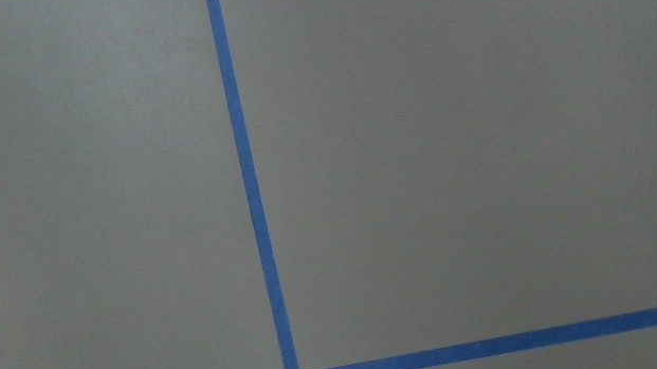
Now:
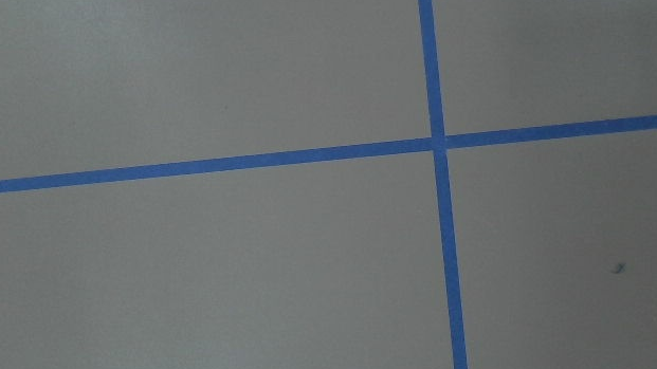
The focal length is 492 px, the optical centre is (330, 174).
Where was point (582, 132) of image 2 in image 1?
[452, 359]
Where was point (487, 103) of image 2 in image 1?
[340, 332]
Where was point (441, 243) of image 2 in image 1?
out of view
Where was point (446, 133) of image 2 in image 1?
out of view
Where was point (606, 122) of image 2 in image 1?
[478, 344]
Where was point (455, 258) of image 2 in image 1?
out of view
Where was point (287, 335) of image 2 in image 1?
out of view
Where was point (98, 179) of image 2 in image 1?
out of view
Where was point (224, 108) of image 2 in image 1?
[80, 358]
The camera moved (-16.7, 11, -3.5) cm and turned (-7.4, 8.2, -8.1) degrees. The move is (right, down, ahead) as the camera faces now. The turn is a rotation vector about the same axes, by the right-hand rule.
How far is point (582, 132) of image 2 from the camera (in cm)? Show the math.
Same point in image 1: (452, 359)
Lens distortion: small
With the camera's turn undone = (452, 359) rotated by (7.4, -8.2, 8.1) degrees = (355, 296)
Disparity in x = 355 - 582 = -227 px
Pixels from centre = 355 - 330 = 25 px
Depth = (focal length * move right - pixels from centre * move ahead) / disparity = (492 * (-16.7) - 25 * (-3.5)) / (-227) = (-8216.4 - (-87.5)) / (-227) = -8128.9 / (-227) = 35.8 cm
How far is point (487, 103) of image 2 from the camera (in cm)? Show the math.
Same point in image 1: (340, 332)
Lens distortion: small
With the camera's turn undone = (340, 332) rotated by (7.4, -8.2, 8.1) degrees = (253, 261)
Disparity in x = 253 - 487 = -234 px
Pixels from centre = 253 - 330 = -77 px
Depth = (focal length * move right - pixels from centre * move ahead) / disparity = (492 * (-16.7) - (-77) * (-3.5)) / (-234) = (-8216.4 - 269.5) / (-234) = -8485.9 / (-234) = 36.3 cm
